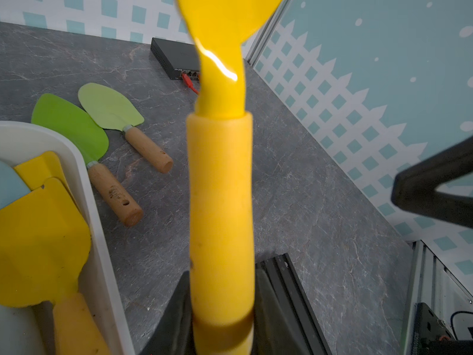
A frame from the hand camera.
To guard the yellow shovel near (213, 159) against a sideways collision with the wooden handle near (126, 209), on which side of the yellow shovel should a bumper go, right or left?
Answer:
left
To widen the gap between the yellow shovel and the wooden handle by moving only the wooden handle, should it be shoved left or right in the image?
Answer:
left
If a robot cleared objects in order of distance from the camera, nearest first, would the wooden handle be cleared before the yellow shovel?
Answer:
no
